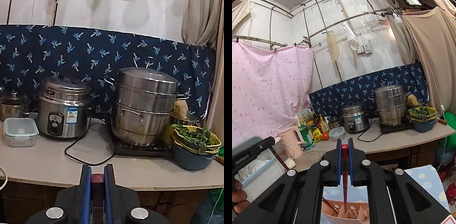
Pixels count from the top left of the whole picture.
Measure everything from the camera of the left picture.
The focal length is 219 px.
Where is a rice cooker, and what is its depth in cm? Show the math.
Pixel: (63, 111)
Opposite edges: (38, 106), (87, 111)
Span in pixels = √((87 − 38)² + (111 − 106)²) = 49 px
Real span ≈ 22.5 cm
Depth = focal length × real span / span in pixels = 219 × 22.5 / 49 = 100.6 cm
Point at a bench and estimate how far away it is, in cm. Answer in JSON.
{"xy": [61, 160], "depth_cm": 83.9}
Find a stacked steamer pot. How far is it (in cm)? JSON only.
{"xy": [145, 107], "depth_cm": 88.8}
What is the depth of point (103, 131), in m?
1.174
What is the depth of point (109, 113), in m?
1.319
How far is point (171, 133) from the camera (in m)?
0.978
